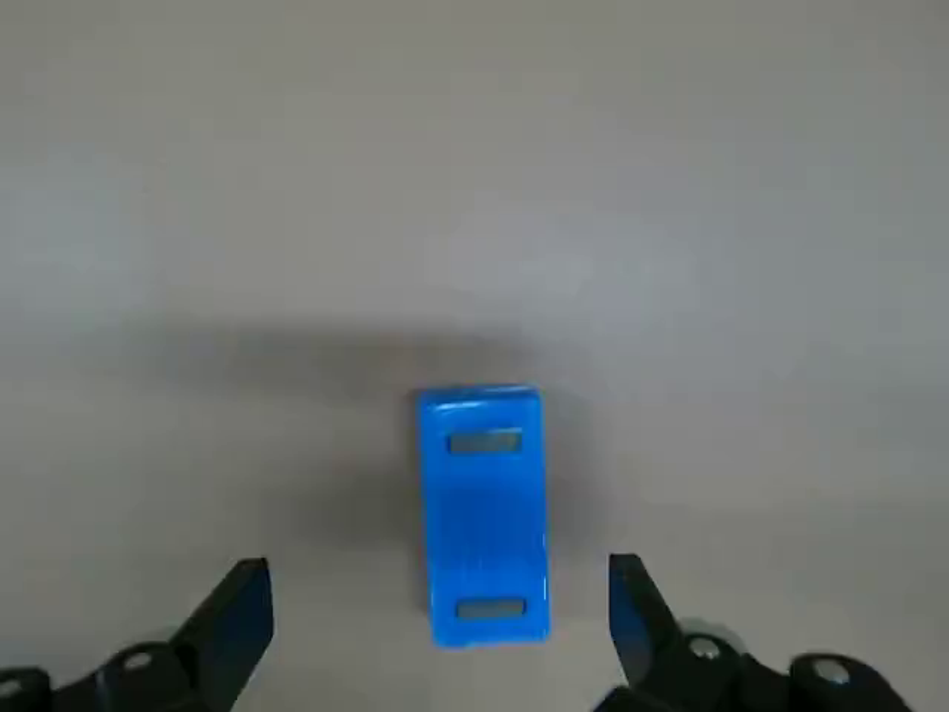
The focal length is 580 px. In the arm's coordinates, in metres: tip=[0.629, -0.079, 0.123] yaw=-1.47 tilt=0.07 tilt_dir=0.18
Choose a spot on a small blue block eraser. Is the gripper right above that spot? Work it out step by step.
Small blue block eraser: pixel (478, 512)
Spot straight below the gripper: (458, 479)
Error right in the image: about 0.008 m
Error up in the image: about -0.015 m
Image right, in the arm's axes = (cos(yaw), sin(yaw)) = (cos(-1.47), sin(-1.47)) = (0.101, -0.995)
Image up, in the arm's axes = (-sin(yaw), cos(yaw)) = (0.995, 0.101)
Move = error right * image right + error up * image up = 0.008 * (0.101, -0.995) + (-0.015) * (0.995, 0.101) = (-0.014, -0.009) m
Target = tip + move = (0.629, -0.079) + (-0.014, -0.009) = (0.615, -0.088) m
Distance to move = sqrt((-0.014)^2 + (-0.009)^2) = 0.017 m
Lined up (within 0.02 m)? 0.017 < 0.02, so yes
